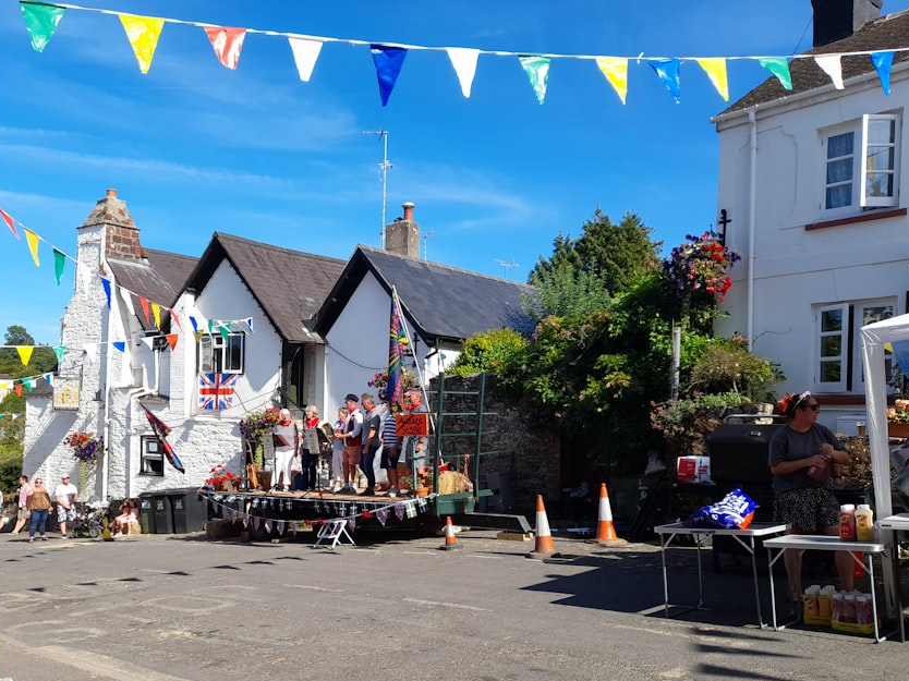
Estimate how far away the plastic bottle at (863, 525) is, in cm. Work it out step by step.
Edges: (863, 504), (865, 542)
Real span ≈ 29.1 cm
Apparent span = √((865 − 863)² + (542 − 504)²) = 38 px
Focal length ≈ 910 px
Depth = focal length × real span ÷ apparent span = 910 × 29.1 ÷ 38 = 696.9 cm
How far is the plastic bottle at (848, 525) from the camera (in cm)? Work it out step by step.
Edges: (846, 504), (847, 541)
Real span ≈ 28.2 cm
Apparent span = √((847 − 846)² + (541 − 504)²) = 37 px
Depth = focal length × real span ÷ apparent span = 910 × 28.2 ÷ 37 = 693.6 cm
